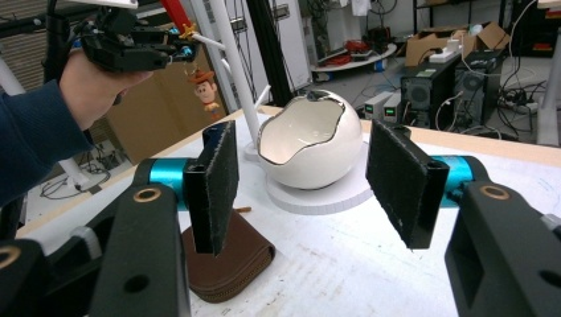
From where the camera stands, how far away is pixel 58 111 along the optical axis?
1.053 ft

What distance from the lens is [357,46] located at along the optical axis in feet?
9.276

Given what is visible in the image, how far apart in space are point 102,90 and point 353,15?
9.969 ft

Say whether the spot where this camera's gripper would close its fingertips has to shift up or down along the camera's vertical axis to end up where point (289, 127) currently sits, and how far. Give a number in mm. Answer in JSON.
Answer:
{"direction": "up", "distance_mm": 53}

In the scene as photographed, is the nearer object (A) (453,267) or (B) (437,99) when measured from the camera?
(A) (453,267)

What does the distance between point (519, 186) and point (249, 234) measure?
0.294m

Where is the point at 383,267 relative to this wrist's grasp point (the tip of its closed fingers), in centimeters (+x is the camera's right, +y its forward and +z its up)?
(8.7, 15.2, -9.2)

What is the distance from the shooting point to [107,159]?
6.968 feet

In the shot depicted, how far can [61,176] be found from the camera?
234.6 cm

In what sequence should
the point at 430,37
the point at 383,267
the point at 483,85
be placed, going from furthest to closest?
the point at 430,37 > the point at 483,85 > the point at 383,267

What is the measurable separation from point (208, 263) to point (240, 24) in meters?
2.183

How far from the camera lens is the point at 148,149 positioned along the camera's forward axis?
193.8 cm

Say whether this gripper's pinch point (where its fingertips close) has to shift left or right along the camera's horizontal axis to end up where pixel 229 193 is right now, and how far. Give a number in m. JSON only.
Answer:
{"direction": "left", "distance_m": 0.027}

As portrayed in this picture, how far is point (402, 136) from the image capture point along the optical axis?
3.96 inches

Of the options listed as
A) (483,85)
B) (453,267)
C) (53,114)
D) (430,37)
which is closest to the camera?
(453,267)

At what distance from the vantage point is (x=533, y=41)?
6.832ft

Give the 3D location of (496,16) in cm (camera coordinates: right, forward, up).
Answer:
(183.7, 241.2, 120.9)

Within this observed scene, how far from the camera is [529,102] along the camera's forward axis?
1.579 meters

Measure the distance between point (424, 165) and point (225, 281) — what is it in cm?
23.3

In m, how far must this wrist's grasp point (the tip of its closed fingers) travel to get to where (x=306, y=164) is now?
0.207

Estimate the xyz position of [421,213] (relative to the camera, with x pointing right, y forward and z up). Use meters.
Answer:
(0.041, 0.083, -0.016)

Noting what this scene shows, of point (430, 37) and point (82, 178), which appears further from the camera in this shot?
point (430, 37)

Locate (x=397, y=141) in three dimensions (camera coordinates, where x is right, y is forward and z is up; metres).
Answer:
(0.039, 0.095, 0.006)

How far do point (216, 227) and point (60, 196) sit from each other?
8.363 ft

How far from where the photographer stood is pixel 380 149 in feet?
0.358

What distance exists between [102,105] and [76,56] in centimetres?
5.9

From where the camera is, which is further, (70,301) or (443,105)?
(443,105)
